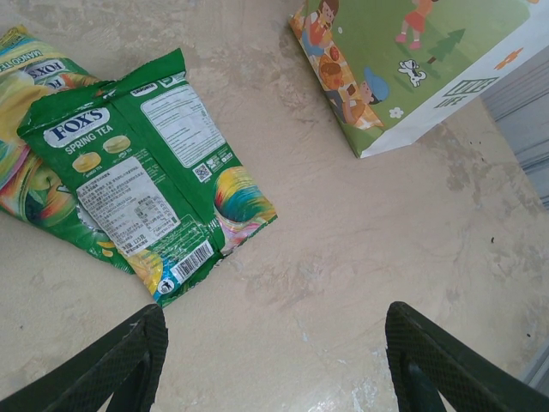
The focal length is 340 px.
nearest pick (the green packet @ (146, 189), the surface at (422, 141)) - the green packet @ (146, 189)
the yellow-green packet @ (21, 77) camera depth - 23 cm
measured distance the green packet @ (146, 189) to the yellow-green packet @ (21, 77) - 12 cm
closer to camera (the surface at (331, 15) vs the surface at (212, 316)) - the surface at (212, 316)
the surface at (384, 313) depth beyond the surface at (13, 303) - 13 cm
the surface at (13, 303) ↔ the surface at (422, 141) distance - 48 cm
